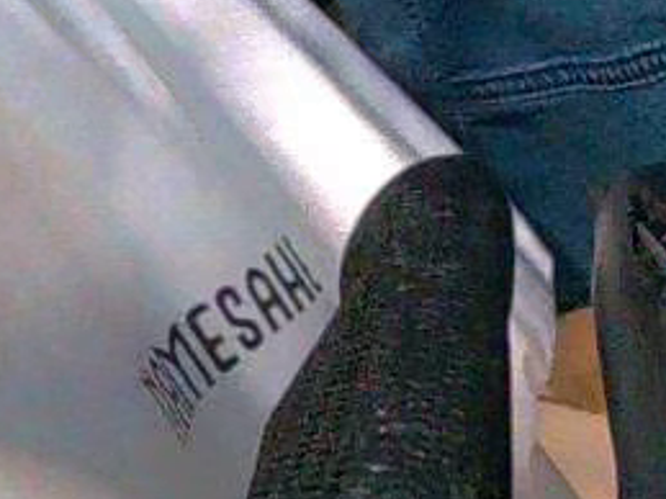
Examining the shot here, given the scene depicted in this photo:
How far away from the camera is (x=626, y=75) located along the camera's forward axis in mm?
314

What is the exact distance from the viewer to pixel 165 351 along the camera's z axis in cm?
25.6

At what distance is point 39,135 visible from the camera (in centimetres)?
24.5

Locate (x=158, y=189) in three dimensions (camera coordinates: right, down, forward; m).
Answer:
(-0.044, -0.016, 0.276)

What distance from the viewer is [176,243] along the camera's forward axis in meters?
0.274

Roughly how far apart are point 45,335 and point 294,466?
15.6cm

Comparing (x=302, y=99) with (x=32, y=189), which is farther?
(x=302, y=99)

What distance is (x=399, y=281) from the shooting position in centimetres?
7.7

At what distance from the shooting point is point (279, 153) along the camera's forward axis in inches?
12.59

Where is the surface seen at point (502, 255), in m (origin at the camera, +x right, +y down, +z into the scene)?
(0.014, 0.001, 0.085)

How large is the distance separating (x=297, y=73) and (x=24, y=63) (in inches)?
3.96

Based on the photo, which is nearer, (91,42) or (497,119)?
(91,42)

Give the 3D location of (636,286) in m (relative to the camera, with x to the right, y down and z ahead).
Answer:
(0.023, 0.003, 0.079)

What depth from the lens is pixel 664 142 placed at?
32.2 centimetres

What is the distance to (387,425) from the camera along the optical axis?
0.065 m

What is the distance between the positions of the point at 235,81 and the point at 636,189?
24.4 centimetres

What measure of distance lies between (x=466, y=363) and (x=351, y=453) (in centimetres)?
1.1

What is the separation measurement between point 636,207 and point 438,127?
28.5cm

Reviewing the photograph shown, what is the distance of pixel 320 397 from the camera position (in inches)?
2.76

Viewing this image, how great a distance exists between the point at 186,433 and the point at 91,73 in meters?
0.094
